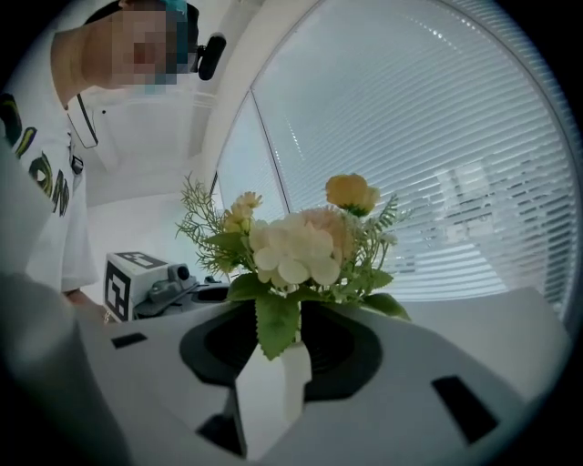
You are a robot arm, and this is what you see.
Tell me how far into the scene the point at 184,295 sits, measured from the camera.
0.14 meters
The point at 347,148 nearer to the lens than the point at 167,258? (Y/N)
Y
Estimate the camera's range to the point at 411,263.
0.35 meters
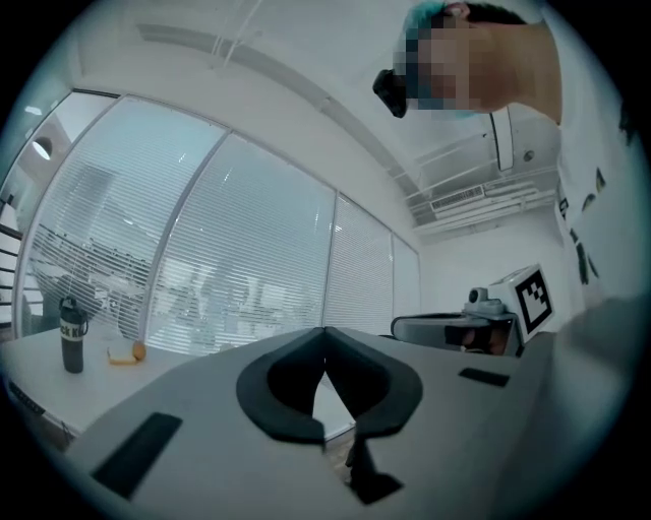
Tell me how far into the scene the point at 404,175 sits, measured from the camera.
2.54 meters
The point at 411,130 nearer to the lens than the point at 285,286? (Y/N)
N
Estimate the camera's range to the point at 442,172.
2.17 meters
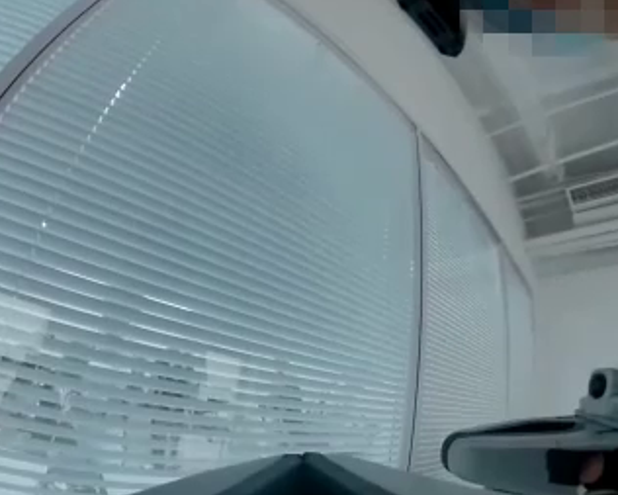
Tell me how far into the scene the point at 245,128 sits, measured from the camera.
0.66 meters
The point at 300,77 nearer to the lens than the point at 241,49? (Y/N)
N
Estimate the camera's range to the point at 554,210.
2.79 meters
